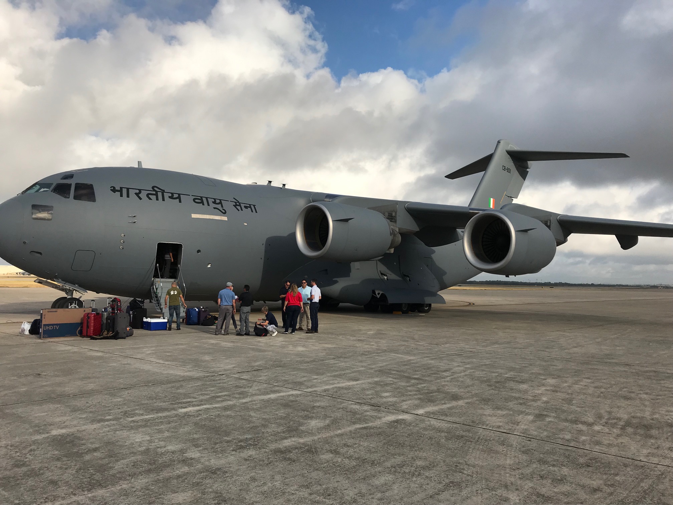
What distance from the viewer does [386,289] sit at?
15.3 m

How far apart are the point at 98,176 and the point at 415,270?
364 inches

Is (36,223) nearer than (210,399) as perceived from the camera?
No

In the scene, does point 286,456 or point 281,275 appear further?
point 281,275

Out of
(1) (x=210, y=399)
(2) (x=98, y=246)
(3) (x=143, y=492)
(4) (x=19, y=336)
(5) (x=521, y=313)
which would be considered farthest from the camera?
(5) (x=521, y=313)

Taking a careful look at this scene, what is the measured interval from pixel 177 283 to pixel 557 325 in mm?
9355

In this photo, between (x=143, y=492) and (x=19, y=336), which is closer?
(x=143, y=492)

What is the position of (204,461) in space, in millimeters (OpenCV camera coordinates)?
(-832, 1312, 3266)

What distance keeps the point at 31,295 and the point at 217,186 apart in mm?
17265

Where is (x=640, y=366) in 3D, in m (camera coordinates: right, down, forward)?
(4.13, 1.55, 7.06)

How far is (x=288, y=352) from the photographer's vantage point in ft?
25.5

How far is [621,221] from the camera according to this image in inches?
541

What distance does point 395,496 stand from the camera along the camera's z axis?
2795 mm

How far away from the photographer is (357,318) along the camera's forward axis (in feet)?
45.4

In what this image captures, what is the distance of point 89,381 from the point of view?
548 centimetres

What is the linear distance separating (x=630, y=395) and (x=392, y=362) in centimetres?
283

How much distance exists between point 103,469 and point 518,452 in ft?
8.69

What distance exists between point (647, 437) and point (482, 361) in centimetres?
331

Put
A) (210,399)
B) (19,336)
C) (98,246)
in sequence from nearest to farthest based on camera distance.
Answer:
1. (210,399)
2. (19,336)
3. (98,246)

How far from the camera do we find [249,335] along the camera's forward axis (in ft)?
33.2

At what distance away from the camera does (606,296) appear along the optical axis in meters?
41.6

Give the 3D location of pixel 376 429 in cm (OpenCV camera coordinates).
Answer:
(30, 135, 397)

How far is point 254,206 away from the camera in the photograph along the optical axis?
1384 centimetres
